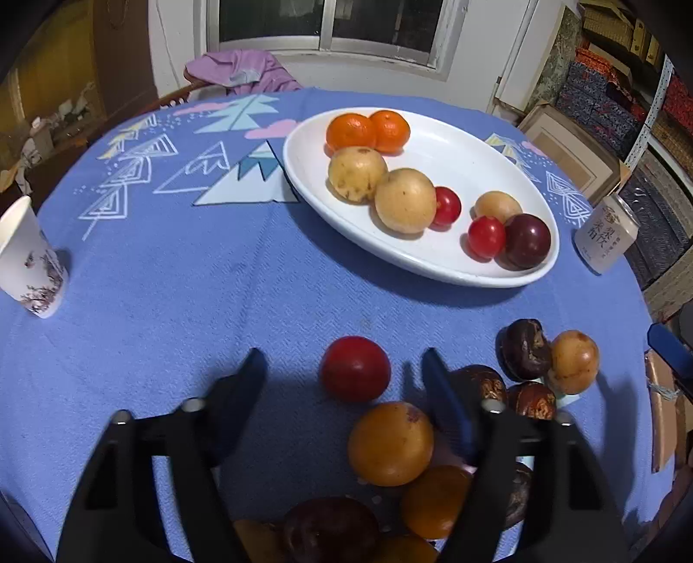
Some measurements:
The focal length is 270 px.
- shallower of the spot at (x=174, y=177) and the spot at (x=385, y=268): the spot at (x=385, y=268)
- the spot at (x=242, y=477) distance to camera: 9.6cm
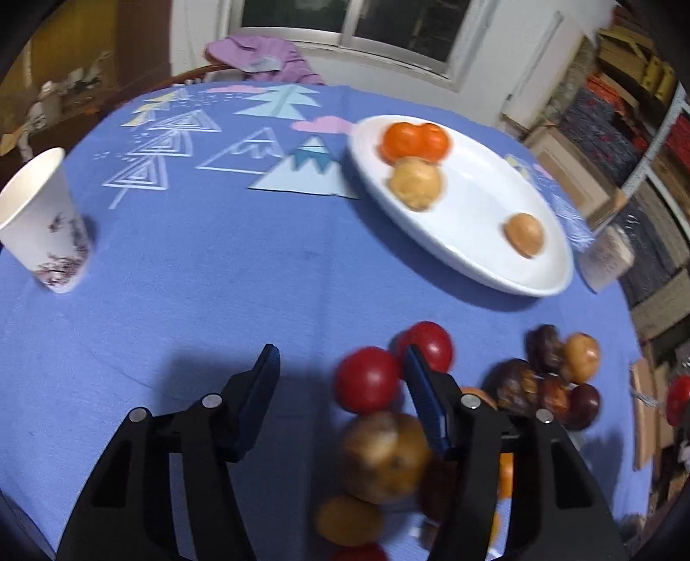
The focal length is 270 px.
- shallower of the spot at (x=345, y=264) and the spot at (x=374, y=381): the spot at (x=374, y=381)
- the spot at (x=359, y=301) distance to camera: 15.9cm
